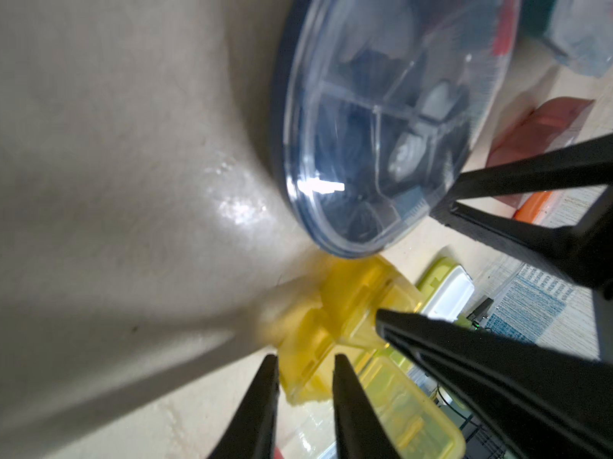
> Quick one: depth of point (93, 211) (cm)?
Roughly 4.2 cm
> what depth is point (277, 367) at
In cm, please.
Roughly 8.9 cm
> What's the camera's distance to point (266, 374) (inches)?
Roughly 3.1 in
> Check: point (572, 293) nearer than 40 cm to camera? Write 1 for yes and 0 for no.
0
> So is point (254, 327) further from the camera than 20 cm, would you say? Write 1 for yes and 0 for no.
0
